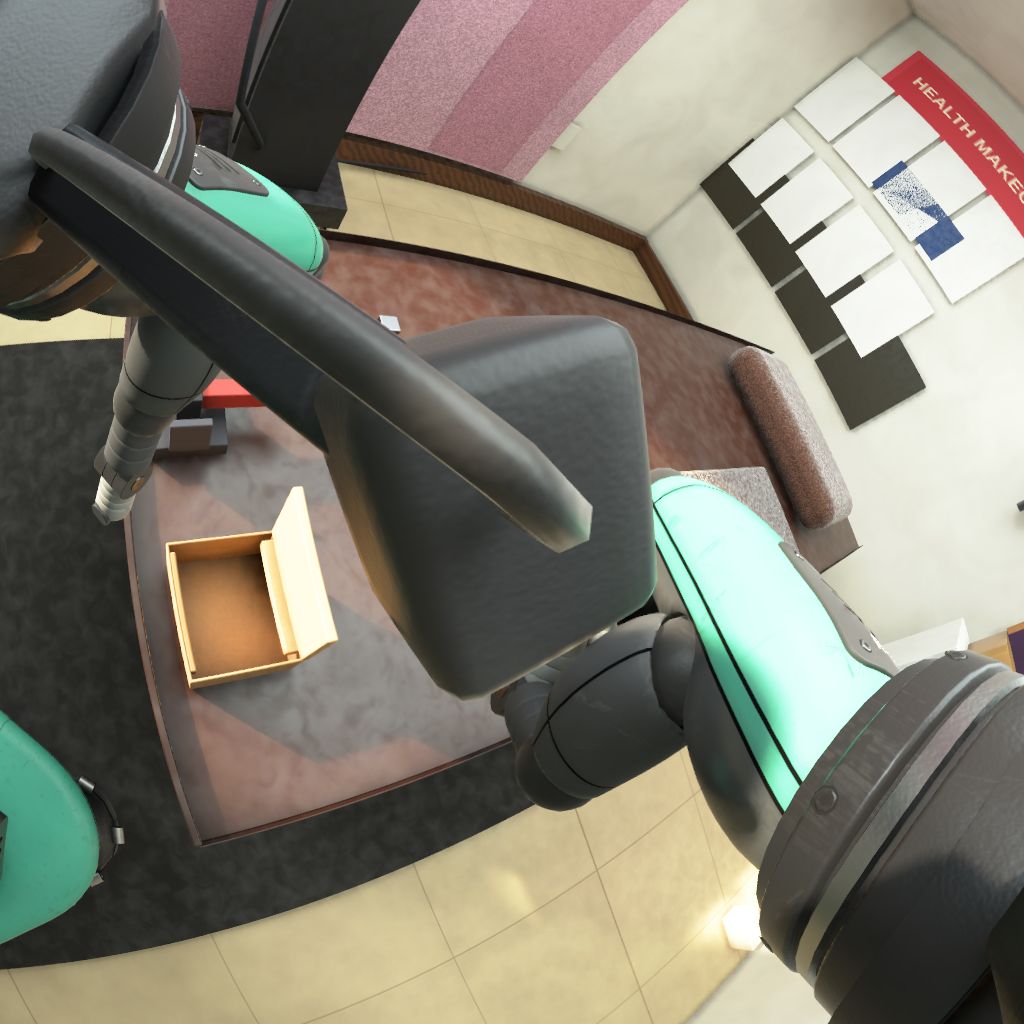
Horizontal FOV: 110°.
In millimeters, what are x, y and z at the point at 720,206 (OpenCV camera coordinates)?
(1330, -1949, 2822)

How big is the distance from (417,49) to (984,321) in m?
2.901

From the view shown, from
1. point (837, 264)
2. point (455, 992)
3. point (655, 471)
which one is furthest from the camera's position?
point (837, 264)

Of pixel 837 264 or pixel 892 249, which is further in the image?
pixel 837 264

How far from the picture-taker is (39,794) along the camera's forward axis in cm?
55.7

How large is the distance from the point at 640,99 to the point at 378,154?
1.400 metres

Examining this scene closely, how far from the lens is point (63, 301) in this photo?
0.067 metres

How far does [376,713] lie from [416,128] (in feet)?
8.091

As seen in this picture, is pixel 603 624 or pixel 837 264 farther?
pixel 837 264

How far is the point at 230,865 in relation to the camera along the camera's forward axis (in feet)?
2.901

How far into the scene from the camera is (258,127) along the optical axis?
121.4cm

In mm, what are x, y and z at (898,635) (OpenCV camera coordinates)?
(2106, 673, 2308)

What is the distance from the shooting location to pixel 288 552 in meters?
0.471

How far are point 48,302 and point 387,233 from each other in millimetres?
2299

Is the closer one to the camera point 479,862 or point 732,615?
point 732,615

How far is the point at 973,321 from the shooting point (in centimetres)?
182.2

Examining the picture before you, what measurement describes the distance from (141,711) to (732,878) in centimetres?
217.0

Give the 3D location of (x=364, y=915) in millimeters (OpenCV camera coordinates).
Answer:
(-362, 989, 1005)

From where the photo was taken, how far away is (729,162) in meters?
2.698

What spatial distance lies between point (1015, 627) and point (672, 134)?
3104mm

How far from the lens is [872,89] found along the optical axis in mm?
1846

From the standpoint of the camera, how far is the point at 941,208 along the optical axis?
5.855 feet

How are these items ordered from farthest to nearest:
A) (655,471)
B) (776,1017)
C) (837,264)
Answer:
(837,264), (776,1017), (655,471)
